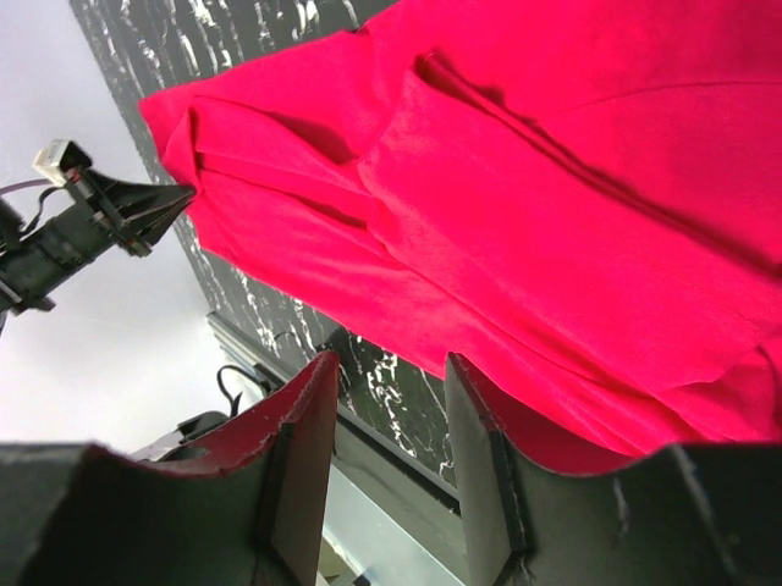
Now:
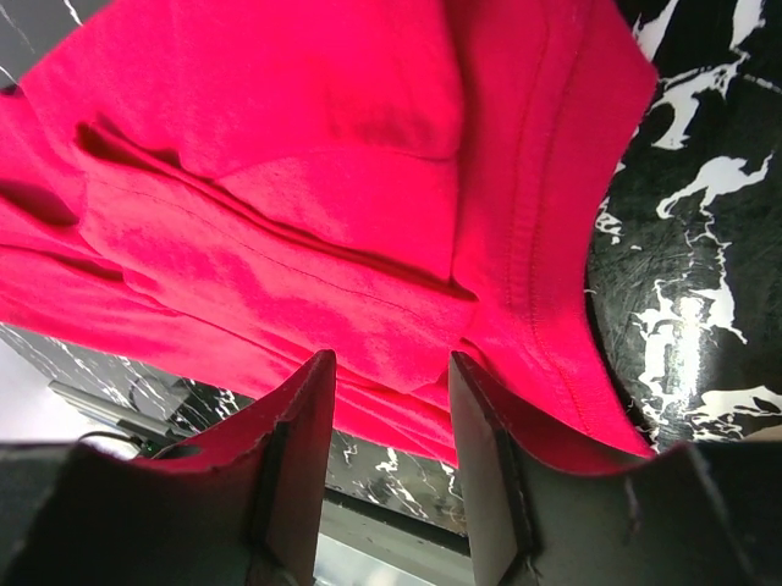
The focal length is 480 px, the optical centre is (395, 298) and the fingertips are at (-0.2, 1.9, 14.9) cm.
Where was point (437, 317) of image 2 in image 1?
[747, 306]
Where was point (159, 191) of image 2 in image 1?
[469, 127]
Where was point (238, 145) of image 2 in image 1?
[597, 78]
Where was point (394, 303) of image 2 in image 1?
[694, 282]
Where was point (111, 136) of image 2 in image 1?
[443, 69]
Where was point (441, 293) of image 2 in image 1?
[764, 279]
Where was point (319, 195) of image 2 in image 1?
[671, 140]
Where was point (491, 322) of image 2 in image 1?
out of view
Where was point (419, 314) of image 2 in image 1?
[723, 299]
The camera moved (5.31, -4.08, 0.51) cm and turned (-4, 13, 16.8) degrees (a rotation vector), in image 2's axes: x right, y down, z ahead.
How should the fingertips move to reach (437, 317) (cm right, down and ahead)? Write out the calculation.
Same point in image 1: (747, 306)
Lens distortion: small
Corrected for the turn = (747, 306) rotated by (4, -13, -16.8) degrees = (589, 198)
Parallax in x = 589 − 437 = 152 px
Pixels from centre = 589 − 395 = 194 px
Depth = (focal length × move right − pixels from centre × move ahead) ÷ parallax = (480 × 5.31 − 194 × 0.51) ÷ 152 = (2548.8 − 98.94) ÷ 152 = 2449.86 ÷ 152 = 16.1 cm
Right of the camera = (x − centre x) × depth ÷ focal length = (437 − 395) × 16.1 ÷ 480 = 1.4 cm
Down from the camera = (y − centre y) × depth ÷ focal length = (317 − 298) × 16.1 ÷ 480 = 0.6 cm
Offset = (right, down, depth) − fingertips = (1.4, 0.6, 16.1) − (-0.2, 1.9, 14.9) = (1.6, -1.3, 1.2) cm
Between the fingers? no
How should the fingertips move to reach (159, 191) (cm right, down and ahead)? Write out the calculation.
Same point in image 1: (469, 127)
Lens distortion: small
Corrected for the turn = (469, 127) rotated by (4, -13, -16.8) degrees = (302, 89)
Parallax in x = 302 − 159 = 143 px
Pixels from centre = 302 − 395 = -93 px
Depth = (focal length × move right − pixels from centre × move ahead) ÷ parallax = (480 × 5.31 − (-93) × 0.51) ÷ 143 = (2548.8 − (-47.43)) ÷ 143 = 2596.23 ÷ 143 = 18.2 cm
Right of the camera ≈ -9.1 cm
Down from the camera ≈ -4.1 cm
Offset = (right, down, depth) − fingertips = (-9.1, -4.1, 18.2) − (-0.2, 1.9, 14.9) = (-8.9, -6.0, 3.3) cm
Between the fingers? no
